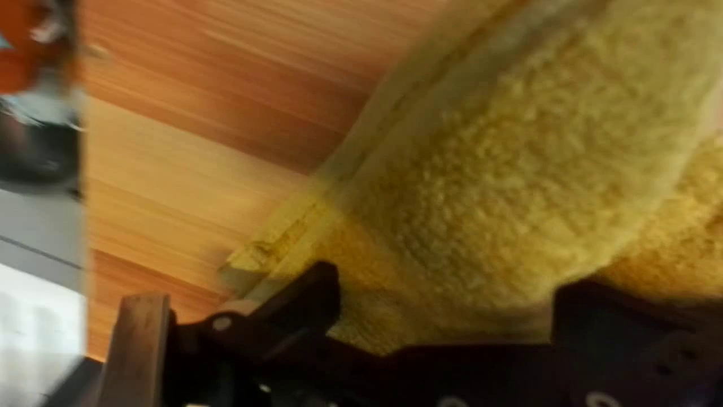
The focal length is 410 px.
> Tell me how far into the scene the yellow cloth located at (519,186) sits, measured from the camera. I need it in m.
0.106 metres
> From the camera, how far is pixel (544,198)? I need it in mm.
106 millimetres
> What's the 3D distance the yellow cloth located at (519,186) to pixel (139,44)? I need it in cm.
11.4 centimetres
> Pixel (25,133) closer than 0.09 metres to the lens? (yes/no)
no
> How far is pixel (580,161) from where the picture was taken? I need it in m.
0.102 metres
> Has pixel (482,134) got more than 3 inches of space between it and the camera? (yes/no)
yes
